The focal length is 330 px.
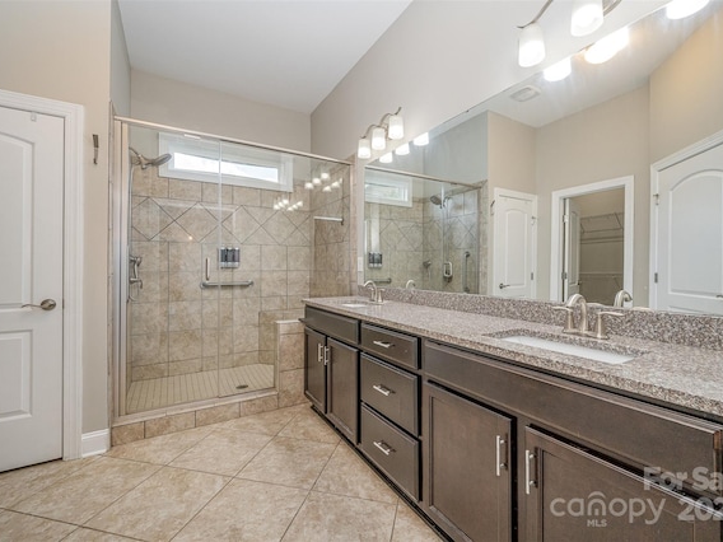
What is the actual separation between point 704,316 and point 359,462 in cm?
169

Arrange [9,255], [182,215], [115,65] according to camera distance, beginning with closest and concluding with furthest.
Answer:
[9,255] < [115,65] < [182,215]

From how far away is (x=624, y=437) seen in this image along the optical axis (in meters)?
0.76

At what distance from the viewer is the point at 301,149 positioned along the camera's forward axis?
3.99m

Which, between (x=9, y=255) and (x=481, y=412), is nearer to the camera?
(x=481, y=412)

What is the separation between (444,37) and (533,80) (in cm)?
80

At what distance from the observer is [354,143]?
307 cm

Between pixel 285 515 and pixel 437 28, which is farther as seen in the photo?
pixel 437 28

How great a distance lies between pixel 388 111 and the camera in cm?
263

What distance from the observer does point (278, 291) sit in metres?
3.54

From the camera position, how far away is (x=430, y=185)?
2.28m

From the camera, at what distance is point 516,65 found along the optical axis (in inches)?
64.4

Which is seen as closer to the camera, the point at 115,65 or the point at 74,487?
the point at 74,487

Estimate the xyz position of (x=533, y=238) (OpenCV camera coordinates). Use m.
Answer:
(0.86, -0.16, 1.62)

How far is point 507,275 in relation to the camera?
67.8 inches

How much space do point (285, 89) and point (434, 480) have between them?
3.67 meters

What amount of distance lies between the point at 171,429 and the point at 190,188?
2027 millimetres

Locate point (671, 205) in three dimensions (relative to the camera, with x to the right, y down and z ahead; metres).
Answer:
(1.12, -0.24, 1.17)

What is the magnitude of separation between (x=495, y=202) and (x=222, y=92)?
3204 mm

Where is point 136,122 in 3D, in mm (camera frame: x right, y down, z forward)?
(-1528, -1010, 2282)

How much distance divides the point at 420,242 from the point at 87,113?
220 centimetres

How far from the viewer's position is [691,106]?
3.63 feet

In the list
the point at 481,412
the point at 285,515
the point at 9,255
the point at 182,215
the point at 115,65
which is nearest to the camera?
the point at 481,412
